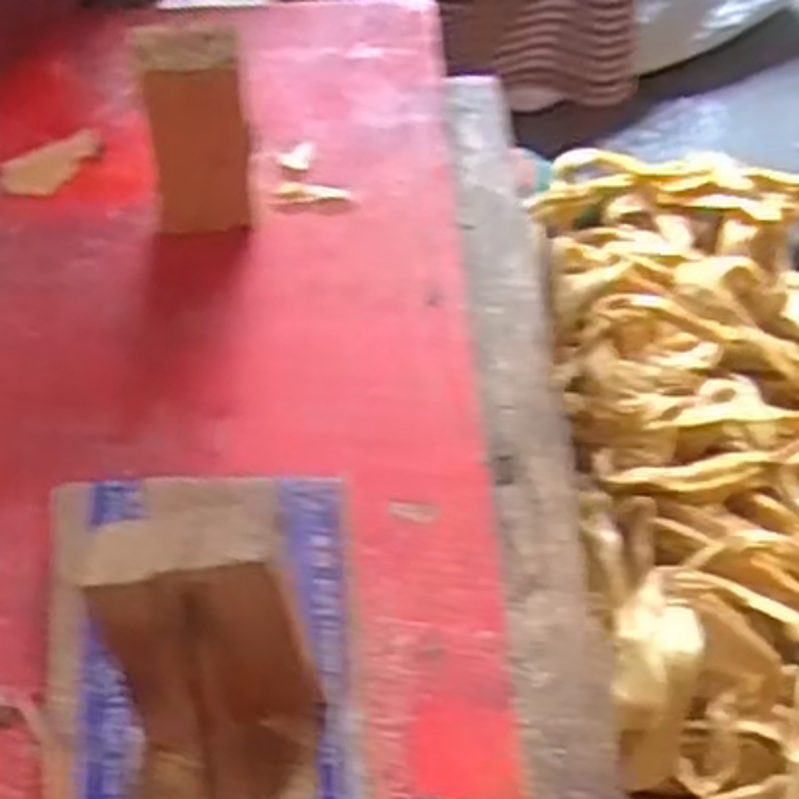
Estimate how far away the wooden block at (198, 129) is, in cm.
38.5
